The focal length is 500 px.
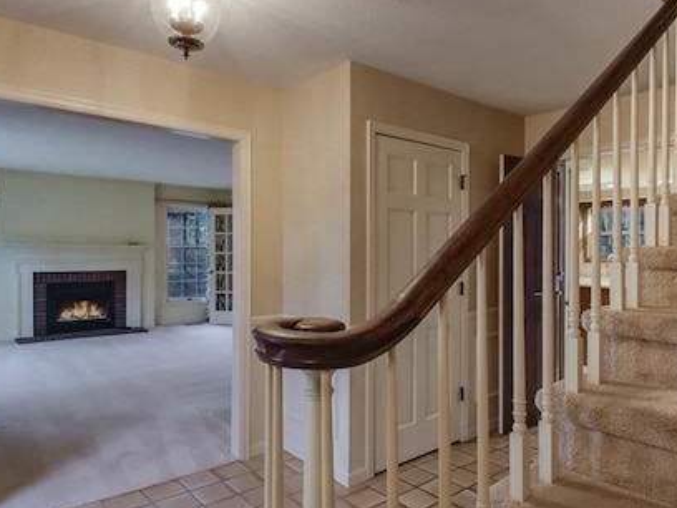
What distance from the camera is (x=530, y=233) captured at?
344 cm

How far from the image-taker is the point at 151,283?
811 centimetres

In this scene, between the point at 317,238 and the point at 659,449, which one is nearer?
the point at 659,449

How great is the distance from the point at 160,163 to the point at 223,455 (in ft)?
13.8

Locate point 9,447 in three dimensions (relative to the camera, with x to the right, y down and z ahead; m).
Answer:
(-2.03, 1.21, 3.26)

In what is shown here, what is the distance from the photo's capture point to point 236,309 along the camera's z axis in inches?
121

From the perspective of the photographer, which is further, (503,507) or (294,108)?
(294,108)

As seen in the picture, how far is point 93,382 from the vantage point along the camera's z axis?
4802mm

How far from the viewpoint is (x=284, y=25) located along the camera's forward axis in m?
2.33

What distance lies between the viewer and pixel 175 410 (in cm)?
393

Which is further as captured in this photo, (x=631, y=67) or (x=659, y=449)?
(x=631, y=67)

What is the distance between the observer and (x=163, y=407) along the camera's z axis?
13.2ft

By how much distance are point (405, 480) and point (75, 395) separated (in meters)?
3.07

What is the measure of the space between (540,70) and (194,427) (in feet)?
10.6

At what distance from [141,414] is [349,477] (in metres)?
1.94

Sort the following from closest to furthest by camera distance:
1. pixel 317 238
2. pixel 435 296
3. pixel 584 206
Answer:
pixel 435 296 < pixel 317 238 < pixel 584 206

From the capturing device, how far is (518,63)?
2668 mm

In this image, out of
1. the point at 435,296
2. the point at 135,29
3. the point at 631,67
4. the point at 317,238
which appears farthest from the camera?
the point at 317,238

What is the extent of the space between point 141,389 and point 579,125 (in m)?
4.31

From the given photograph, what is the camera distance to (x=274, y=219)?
3197 mm

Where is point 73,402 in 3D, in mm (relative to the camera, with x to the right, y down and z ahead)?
(-2113, 1200, 4183)

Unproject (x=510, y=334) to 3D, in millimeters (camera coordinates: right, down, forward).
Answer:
(1179, 550, 3292)

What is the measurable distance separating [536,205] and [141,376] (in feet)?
13.1
